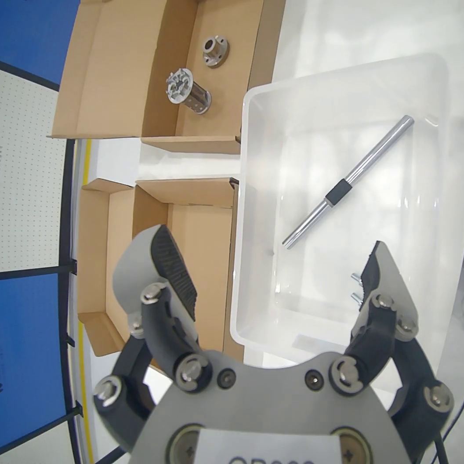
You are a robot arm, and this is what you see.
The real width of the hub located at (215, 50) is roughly 0.042 meters.
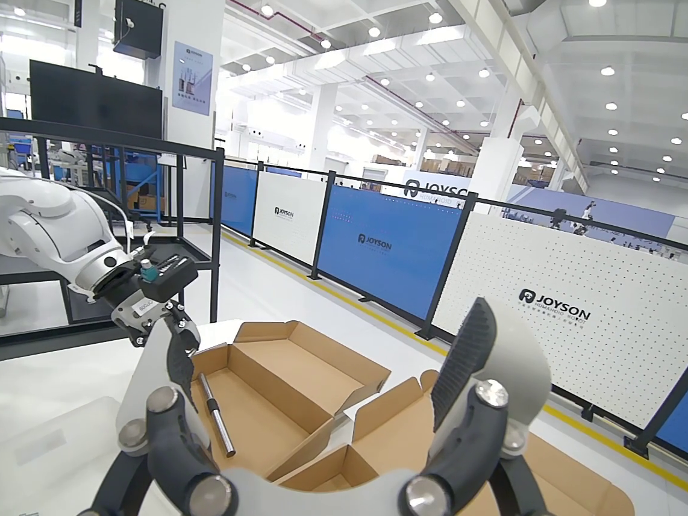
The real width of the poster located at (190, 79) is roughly 0.345 meters.
